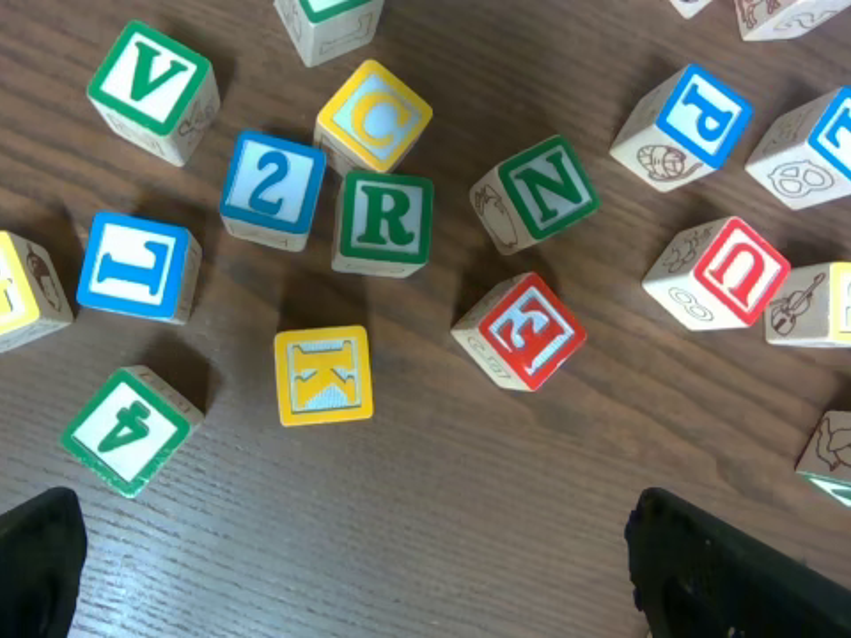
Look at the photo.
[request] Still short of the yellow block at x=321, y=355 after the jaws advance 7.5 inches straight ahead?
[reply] Nope.
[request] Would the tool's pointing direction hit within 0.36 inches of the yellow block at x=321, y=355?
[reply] Nope.
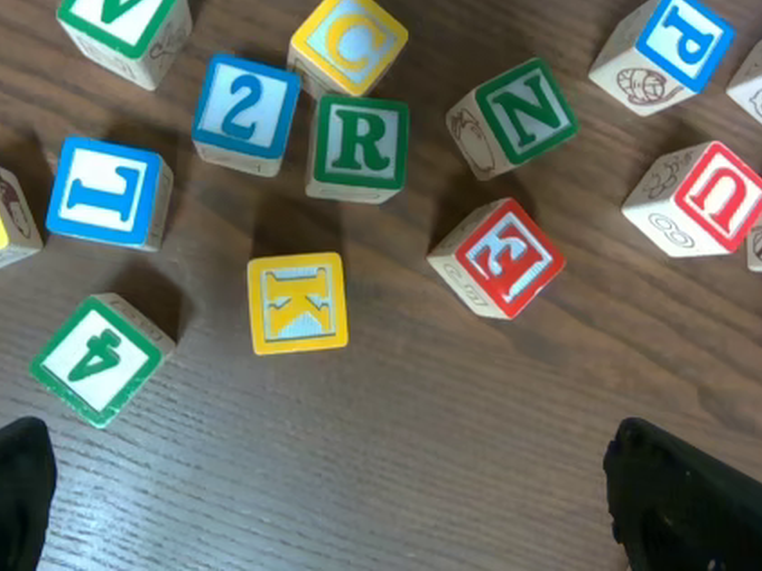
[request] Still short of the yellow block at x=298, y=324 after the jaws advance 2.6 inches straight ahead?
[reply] Yep.
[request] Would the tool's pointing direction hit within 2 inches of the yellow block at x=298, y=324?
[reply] Yep.
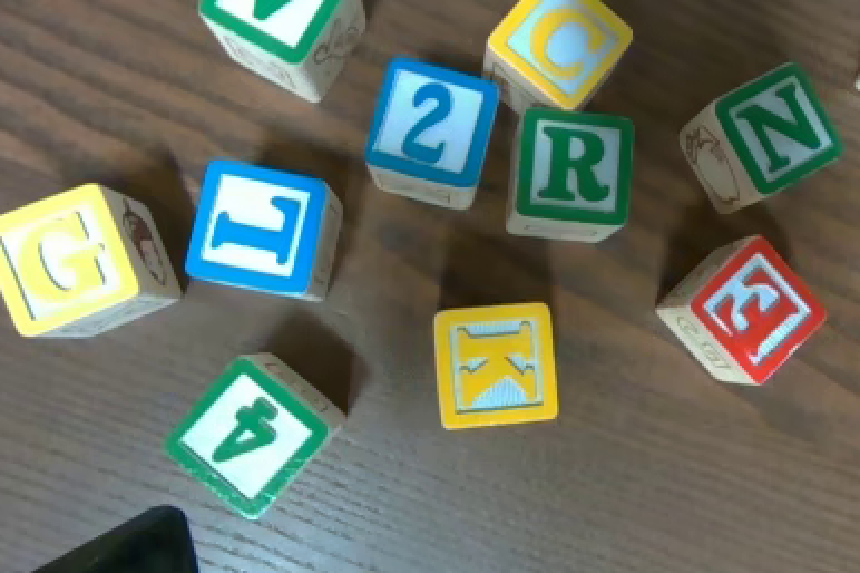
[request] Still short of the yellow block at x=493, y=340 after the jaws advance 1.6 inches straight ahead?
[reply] Yep.
